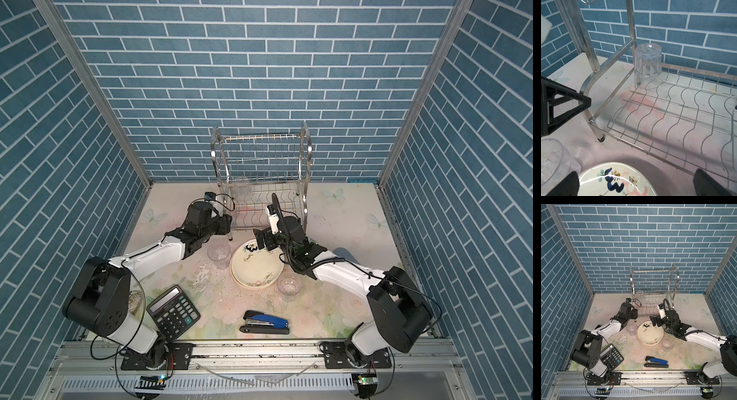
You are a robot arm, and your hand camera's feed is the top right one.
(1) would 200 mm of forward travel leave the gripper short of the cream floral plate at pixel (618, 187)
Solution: Nope.
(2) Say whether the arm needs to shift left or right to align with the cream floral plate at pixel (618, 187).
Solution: left
